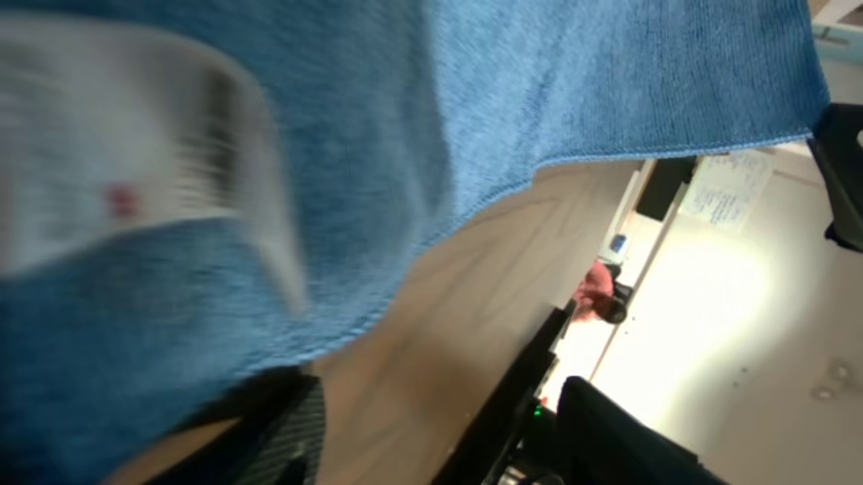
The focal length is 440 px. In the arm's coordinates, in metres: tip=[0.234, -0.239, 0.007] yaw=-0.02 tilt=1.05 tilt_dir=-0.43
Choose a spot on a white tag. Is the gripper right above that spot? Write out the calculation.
White tag: at (142, 148)
Going straight down, the gripper lands at: (347, 347)
Error right in the image ≈ -0.019 m
Error up in the image ≈ 0.066 m
Image right, in the arm's axes = (cos(yaw), sin(yaw)) = (cos(-0.02), sin(-0.02)) = (1.000, -0.020)
Image up, in the arm's axes = (-sin(yaw), cos(yaw)) = (0.020, 1.000)
Move = error right * image right + error up * image up = -0.019 * (1.000, -0.020) + 0.066 * (0.020, 1.000) = (-0.018, 0.066) m
Goal = tip + move = (0.234, -0.239) + (-0.018, 0.066) = (0.216, -0.173) m
Distance to move = sqrt((-0.018)^2 + 0.066^2) = 0.068 m
Lined up (within 0.02 m)? 0.068 >= 0.02, so no
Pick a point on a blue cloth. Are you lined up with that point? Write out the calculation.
Blue cloth: at (441, 94)
Going straight down, the gripper lands at: (347, 347)
Error right in the image ≈ 0.038 m
Error up in the image ≈ 0.047 m
Image right, in the arm's axes = (cos(yaw), sin(yaw)) = (cos(-0.02), sin(-0.02)) = (1.000, -0.020)
Image up, in the arm's axes = (-sin(yaw), cos(yaw)) = (0.020, 1.000)
Move = error right * image right + error up * image up = 0.038 * (1.000, -0.020) + 0.047 * (0.020, 1.000) = (0.039, 0.046) m
Goal = tip + move = (0.234, -0.239) + (0.039, 0.046) = (0.273, -0.193) m
Distance to move = sqrt(0.039^2 + 0.046^2) = 0.060 m
Lined up (within 0.02 m)? 0.060 >= 0.02, so no
